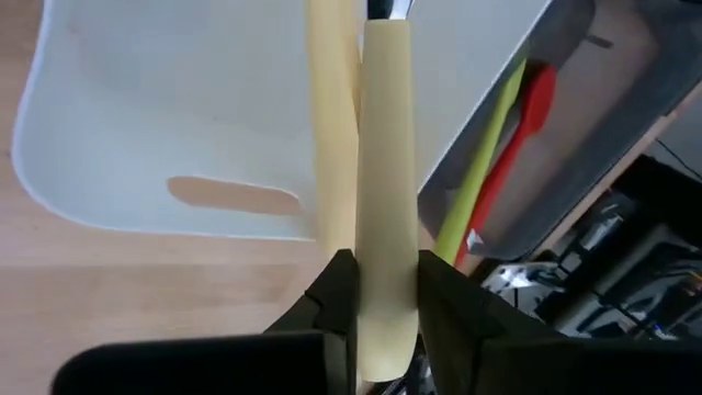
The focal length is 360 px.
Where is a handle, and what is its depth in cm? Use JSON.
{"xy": [386, 219], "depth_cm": 9.6}
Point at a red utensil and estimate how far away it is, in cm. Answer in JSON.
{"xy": [538, 97], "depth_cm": 26.0}
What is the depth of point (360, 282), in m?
0.094
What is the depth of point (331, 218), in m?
0.141
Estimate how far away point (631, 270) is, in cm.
62.2
